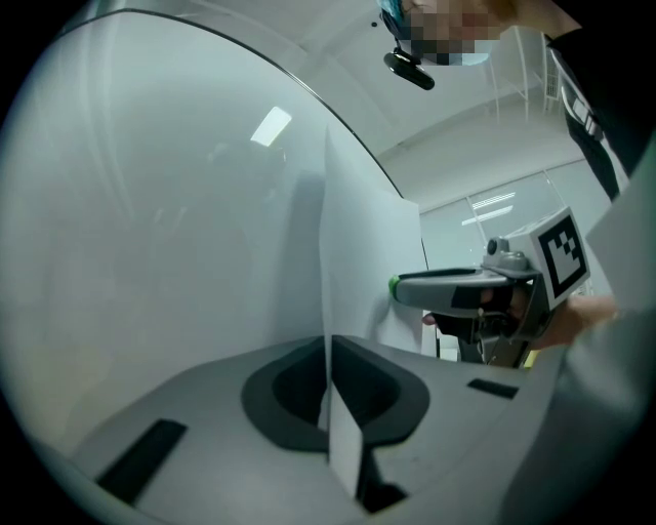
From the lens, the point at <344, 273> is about 15.3 cm away.
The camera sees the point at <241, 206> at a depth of 9.0 cm.
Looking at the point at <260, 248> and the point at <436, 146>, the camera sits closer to the point at <260, 248>.
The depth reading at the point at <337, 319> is 13.8 cm.
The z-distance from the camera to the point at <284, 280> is 11.8 cm.
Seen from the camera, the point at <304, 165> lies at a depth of 15.1 cm.
